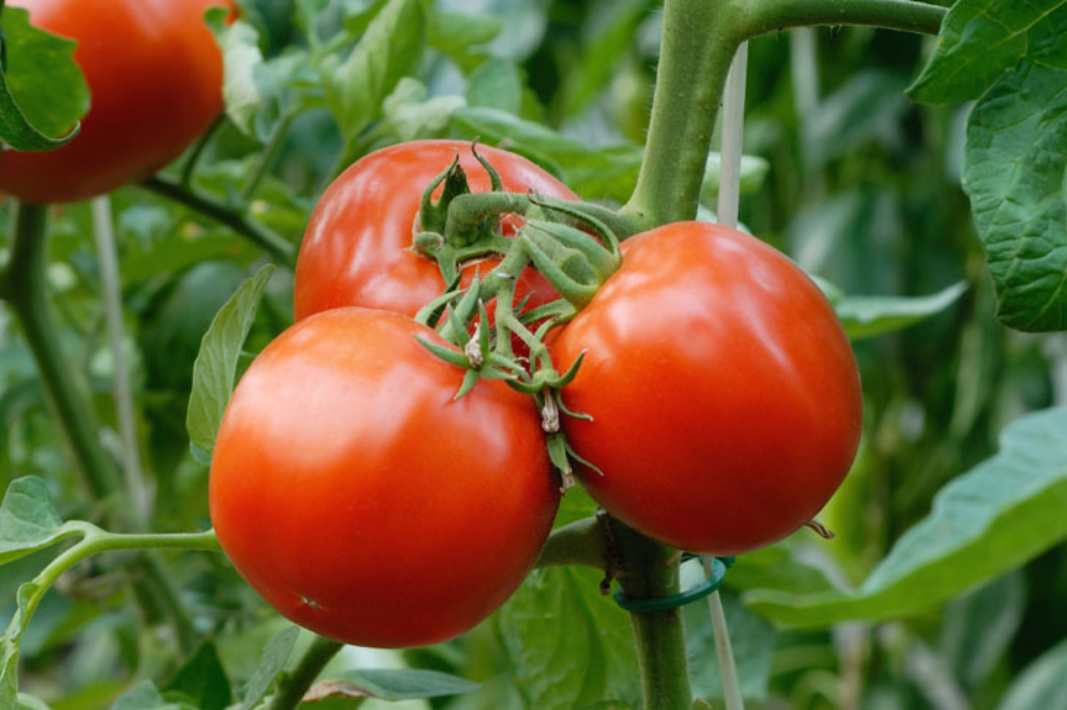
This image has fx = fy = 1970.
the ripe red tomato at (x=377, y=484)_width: 73 mm
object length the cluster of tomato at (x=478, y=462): 139 mm
